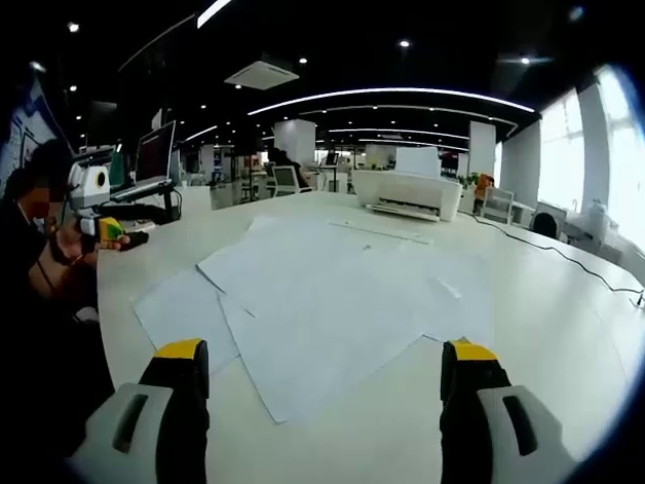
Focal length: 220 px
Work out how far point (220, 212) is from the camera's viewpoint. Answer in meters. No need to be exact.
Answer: 0.73
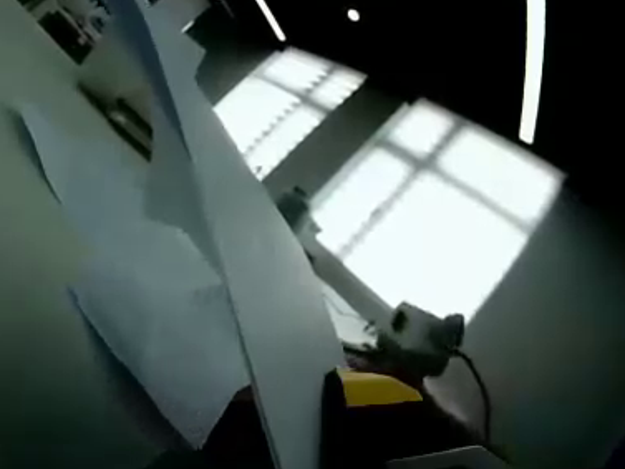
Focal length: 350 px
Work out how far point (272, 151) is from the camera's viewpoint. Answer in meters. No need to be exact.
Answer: 3.73
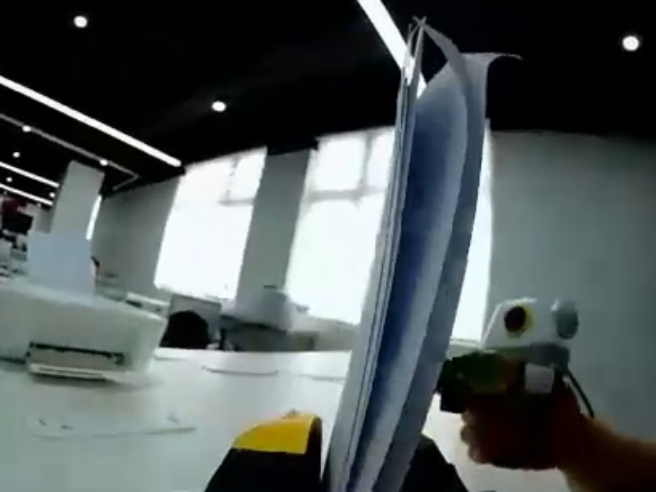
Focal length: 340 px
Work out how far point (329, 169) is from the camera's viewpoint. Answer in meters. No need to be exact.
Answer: 3.31
